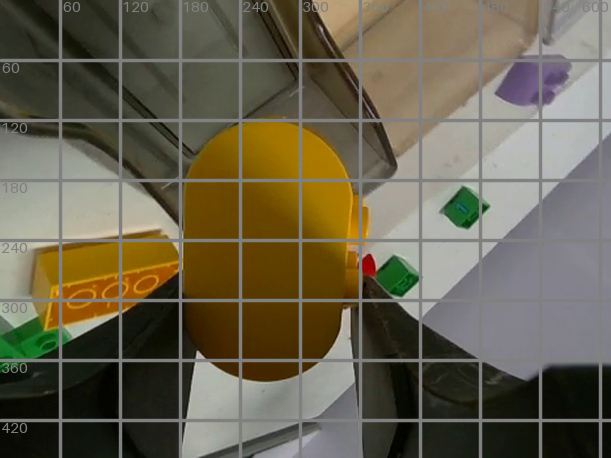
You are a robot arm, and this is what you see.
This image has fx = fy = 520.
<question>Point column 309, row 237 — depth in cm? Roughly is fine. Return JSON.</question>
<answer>{"result_cm": 12}</answer>
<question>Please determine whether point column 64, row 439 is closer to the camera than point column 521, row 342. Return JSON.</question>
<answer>{"result": true}</answer>
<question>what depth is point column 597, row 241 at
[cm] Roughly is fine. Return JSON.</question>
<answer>{"result_cm": 70}</answer>
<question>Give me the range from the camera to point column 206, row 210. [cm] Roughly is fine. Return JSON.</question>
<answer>{"result_cm": 12}</answer>
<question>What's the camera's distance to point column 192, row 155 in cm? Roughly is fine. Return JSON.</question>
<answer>{"result_cm": 24}</answer>
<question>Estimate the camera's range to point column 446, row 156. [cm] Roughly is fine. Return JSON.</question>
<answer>{"result_cm": 29}</answer>
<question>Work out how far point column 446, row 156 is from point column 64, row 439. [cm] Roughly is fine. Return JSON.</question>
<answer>{"result_cm": 27}</answer>
